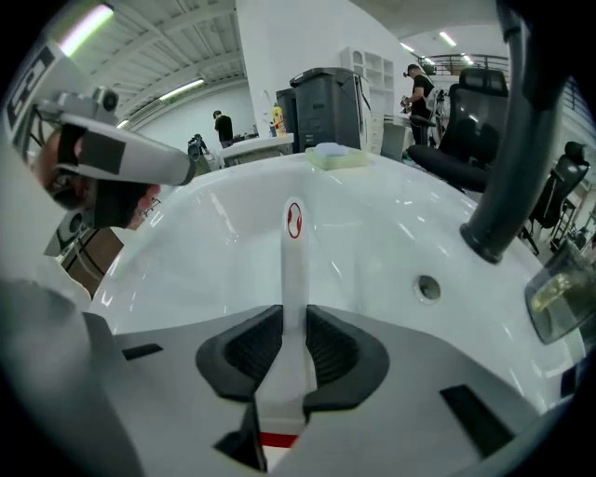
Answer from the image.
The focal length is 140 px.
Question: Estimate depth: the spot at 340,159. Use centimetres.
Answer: 19.8

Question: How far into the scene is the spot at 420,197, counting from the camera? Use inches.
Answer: 4.7

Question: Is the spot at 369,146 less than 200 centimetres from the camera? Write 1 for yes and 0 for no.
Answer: 1

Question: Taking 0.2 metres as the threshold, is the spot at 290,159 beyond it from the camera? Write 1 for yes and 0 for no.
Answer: 1

